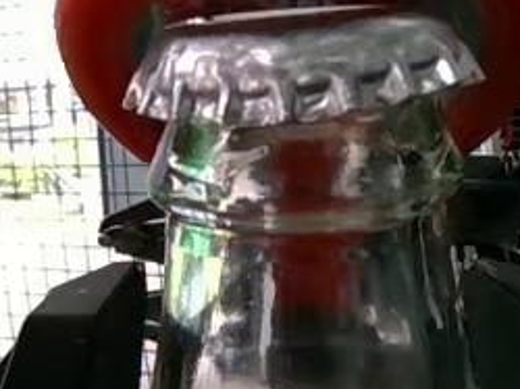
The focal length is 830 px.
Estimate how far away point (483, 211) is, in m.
0.146
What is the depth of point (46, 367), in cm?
7.9
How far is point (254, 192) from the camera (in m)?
0.078
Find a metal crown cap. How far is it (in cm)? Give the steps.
Pixel: (238, 73)
Endpoints: (132, 82), (472, 57)
Span in the image = sqrt((472 - 132)^2 + (82 - 57)^2) = 341 px
True span ≈ 3.3 cm
Distance from the camera = focal length * true span / span in the image = 830 * 3.3 / 341 = 8.0 cm
